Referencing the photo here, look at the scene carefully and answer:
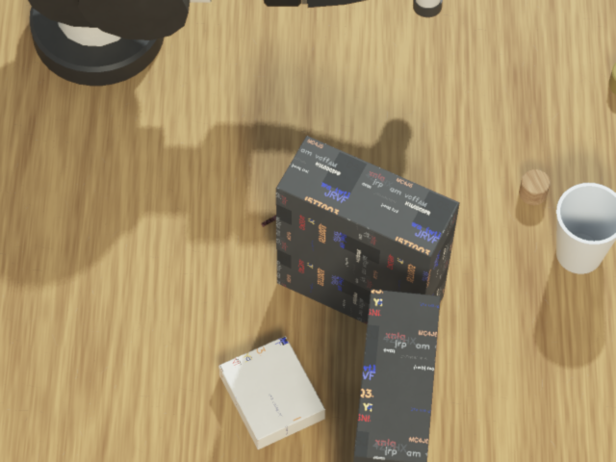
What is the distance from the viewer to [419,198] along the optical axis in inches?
65.05

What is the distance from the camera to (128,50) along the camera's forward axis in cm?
191.6

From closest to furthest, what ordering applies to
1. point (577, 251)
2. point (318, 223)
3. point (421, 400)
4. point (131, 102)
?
point (421, 400)
point (318, 223)
point (577, 251)
point (131, 102)

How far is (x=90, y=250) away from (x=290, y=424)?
283 mm

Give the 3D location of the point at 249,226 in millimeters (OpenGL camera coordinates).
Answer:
(-59, 4, -1860)

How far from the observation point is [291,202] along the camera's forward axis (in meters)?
1.666

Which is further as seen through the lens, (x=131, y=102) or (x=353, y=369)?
(x=131, y=102)

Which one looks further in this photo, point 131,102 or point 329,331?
point 131,102

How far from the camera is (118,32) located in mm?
1827

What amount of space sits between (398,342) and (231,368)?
0.241 metres

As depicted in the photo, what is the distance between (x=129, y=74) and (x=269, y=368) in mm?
374

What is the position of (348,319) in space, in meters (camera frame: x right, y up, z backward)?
(0.040, -0.087, -1.813)

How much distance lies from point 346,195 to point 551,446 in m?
0.325

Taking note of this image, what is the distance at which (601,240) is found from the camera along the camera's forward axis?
6.039ft

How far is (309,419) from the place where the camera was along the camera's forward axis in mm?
1743

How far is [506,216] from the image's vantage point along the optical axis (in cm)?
186.8

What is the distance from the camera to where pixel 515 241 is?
1855mm
